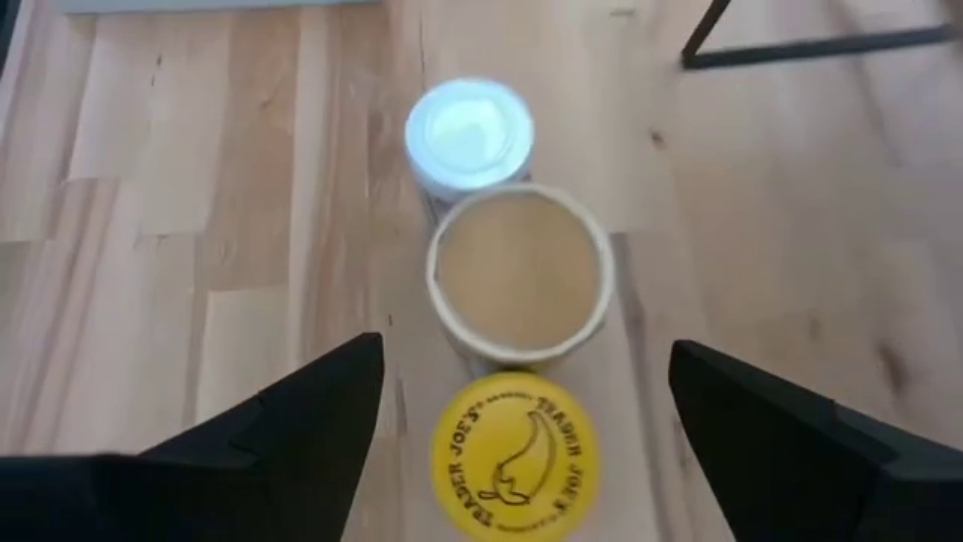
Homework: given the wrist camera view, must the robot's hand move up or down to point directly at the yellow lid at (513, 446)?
Down.
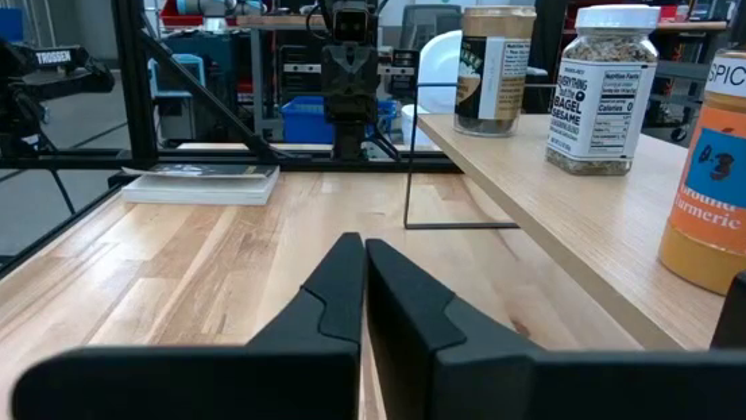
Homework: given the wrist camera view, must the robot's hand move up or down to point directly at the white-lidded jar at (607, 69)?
Up.
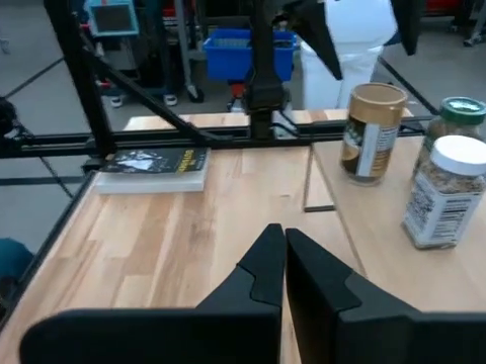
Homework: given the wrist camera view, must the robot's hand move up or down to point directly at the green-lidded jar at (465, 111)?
Up.
